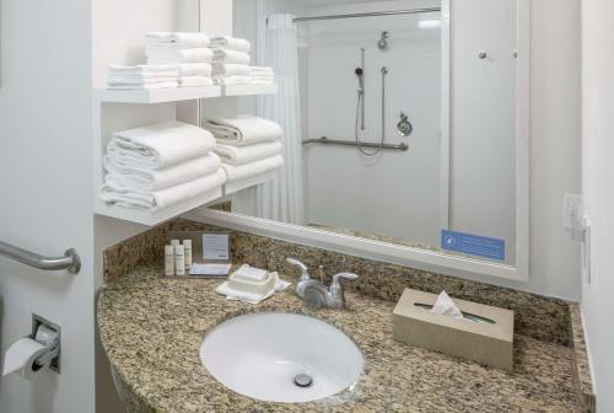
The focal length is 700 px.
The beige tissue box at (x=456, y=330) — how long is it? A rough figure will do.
approx. 0.3 m

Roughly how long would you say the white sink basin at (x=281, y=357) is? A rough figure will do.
approx. 0.4 m

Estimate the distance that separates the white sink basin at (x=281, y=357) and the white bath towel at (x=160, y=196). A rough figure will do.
approx. 0.5 m

